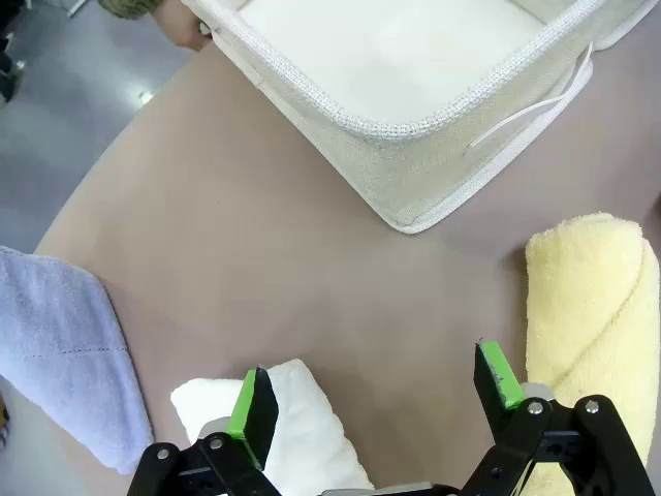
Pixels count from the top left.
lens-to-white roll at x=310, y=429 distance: 202 mm
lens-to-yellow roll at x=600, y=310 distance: 148 mm
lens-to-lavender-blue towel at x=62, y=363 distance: 219 mm
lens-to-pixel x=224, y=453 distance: 84 mm
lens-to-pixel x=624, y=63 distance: 215 mm
